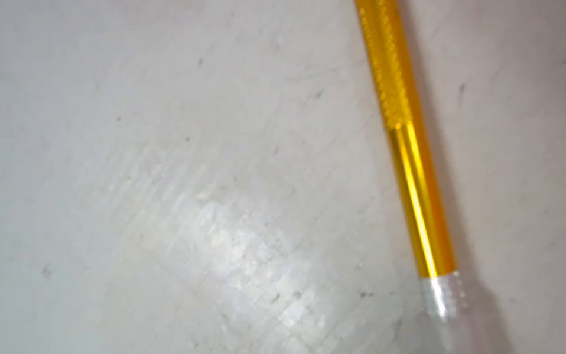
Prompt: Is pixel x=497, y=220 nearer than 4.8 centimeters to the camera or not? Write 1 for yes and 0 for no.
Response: 0

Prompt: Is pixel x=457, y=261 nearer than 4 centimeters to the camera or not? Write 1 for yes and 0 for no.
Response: 0

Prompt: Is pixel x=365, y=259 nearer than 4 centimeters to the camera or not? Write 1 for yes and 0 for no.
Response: 0

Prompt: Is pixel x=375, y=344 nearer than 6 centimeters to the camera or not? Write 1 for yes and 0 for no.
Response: 0

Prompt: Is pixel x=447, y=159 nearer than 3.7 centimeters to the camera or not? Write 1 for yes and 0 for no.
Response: 0

